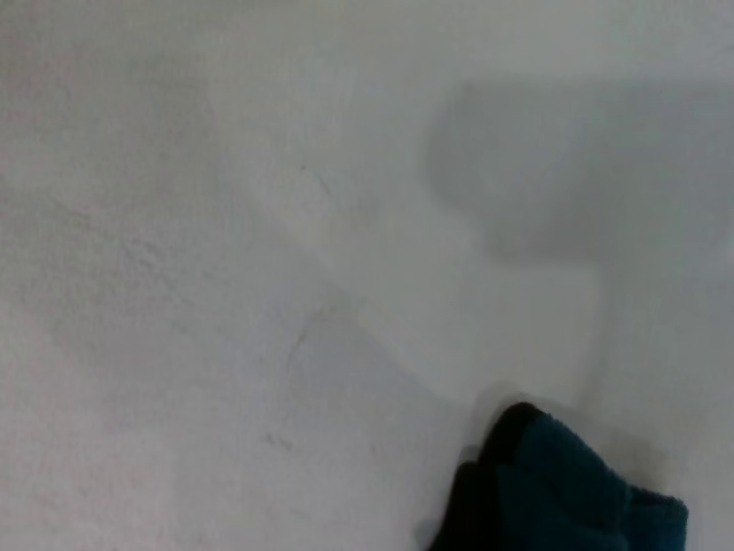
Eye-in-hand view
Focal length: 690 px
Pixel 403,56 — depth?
Depth: 8.3 in.

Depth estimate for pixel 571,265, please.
Somewhere near 8.6 in.

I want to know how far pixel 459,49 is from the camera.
The depth is 8.5 in.

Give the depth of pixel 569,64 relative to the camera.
8.8 in.

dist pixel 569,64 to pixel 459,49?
Close to 1.5 in.

